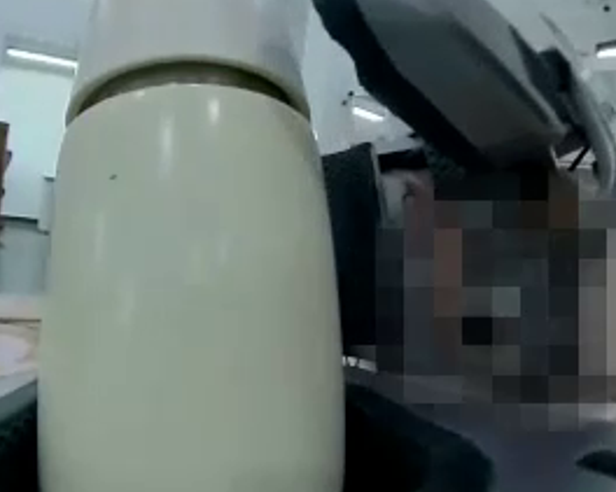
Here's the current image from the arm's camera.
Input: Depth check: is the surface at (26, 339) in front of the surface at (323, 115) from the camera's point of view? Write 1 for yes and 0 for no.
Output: 1
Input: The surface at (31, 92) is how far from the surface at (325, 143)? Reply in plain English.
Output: That's roughly 3.94 m.
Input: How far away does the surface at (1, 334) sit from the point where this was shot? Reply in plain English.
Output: Its depth is about 0.34 m.
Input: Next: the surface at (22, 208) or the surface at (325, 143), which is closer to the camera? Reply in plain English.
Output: The nearer one is the surface at (325, 143).
